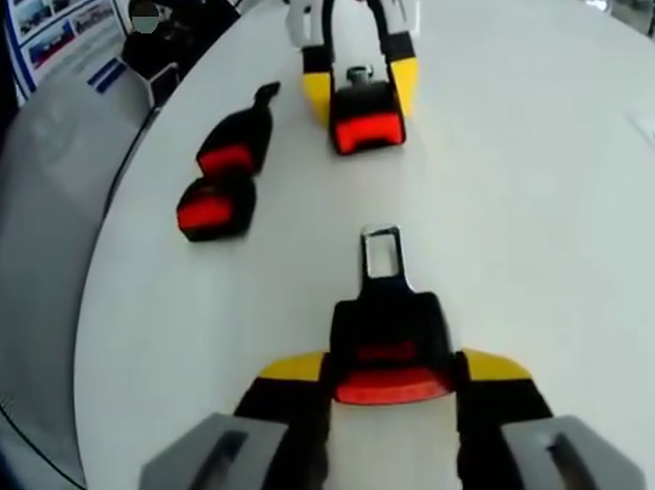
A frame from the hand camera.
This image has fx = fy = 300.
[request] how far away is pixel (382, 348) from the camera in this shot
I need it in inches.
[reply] 4.0
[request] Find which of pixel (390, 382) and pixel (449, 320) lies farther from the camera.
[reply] pixel (449, 320)
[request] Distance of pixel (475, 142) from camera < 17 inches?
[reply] yep
